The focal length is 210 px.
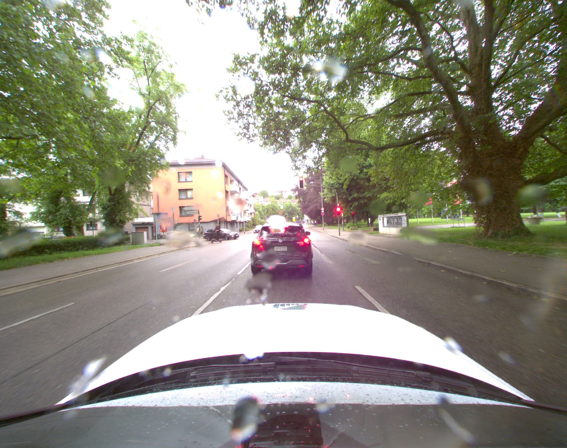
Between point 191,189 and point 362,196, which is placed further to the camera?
point 191,189

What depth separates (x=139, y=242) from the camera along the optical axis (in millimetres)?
19275

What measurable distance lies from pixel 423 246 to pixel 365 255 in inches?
131

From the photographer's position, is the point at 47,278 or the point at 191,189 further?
the point at 191,189

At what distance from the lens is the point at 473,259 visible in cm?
717

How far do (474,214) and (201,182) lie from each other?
33808 mm

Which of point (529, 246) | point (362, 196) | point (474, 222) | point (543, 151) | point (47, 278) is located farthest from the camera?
point (362, 196)

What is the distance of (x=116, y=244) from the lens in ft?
59.3

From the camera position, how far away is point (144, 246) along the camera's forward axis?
1661 cm

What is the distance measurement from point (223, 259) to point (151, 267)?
2.82 m

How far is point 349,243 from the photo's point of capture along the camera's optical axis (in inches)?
627

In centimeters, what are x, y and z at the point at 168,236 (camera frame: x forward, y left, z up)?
(2626, 1474, -163)

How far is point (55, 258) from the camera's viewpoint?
1058cm

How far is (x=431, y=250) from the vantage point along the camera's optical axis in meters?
9.33

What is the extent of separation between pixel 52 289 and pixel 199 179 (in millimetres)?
30532

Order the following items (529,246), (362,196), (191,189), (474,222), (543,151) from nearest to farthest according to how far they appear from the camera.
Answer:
1. (529,246)
2. (474,222)
3. (543,151)
4. (362,196)
5. (191,189)

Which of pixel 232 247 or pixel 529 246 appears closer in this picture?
pixel 529 246

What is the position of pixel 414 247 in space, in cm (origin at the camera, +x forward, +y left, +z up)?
(1049, -628, -122)

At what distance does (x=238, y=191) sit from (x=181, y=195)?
11.1m

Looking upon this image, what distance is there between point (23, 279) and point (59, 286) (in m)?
1.88

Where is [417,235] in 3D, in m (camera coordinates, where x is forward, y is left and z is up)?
(14.69, -9.03, -0.90)

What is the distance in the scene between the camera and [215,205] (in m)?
34.5

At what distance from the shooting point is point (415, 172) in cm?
1748
